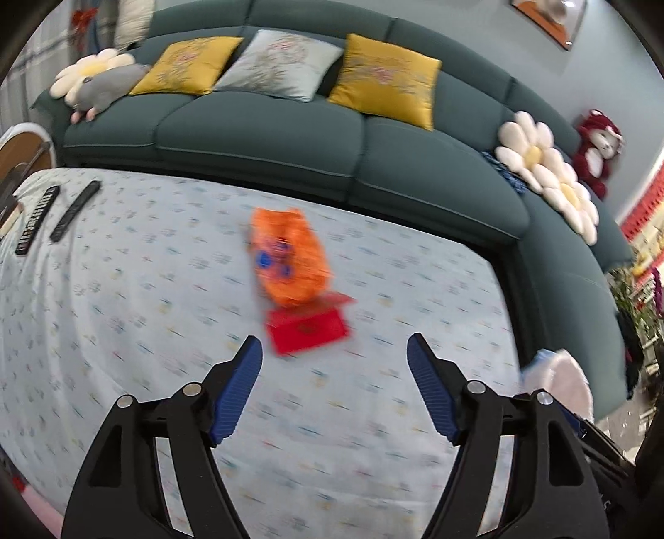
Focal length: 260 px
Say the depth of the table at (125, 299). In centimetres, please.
23.6 centimetres.
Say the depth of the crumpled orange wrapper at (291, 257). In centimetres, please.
31.6 centimetres.
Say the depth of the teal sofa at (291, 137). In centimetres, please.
67.0 centimetres.
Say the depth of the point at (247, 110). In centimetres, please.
68.9 centimetres.
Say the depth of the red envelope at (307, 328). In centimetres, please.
28.0 centimetres.
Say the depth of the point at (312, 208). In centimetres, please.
39.8 centimetres.
